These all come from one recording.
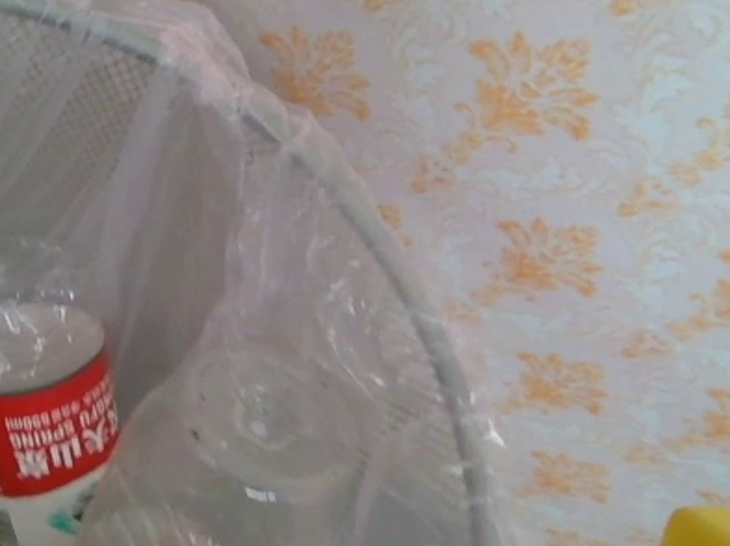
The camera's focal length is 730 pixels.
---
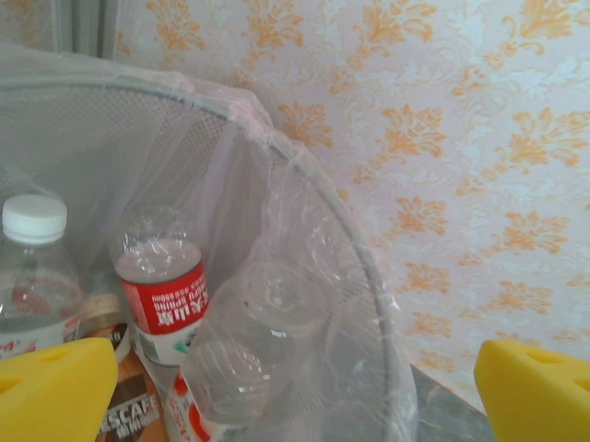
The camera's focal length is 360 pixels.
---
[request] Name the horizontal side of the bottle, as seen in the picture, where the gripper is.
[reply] right
